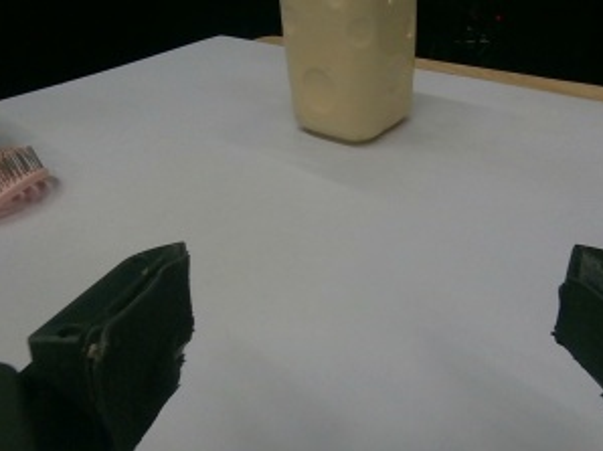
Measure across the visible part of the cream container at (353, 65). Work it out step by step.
Actual span: about 9.8 cm
Edge pixels: (288, 71), (413, 71)
Span in pixels = 413 - 288 = 125 px
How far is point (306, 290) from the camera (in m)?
0.223
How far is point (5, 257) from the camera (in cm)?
26.4
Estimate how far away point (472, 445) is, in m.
0.156
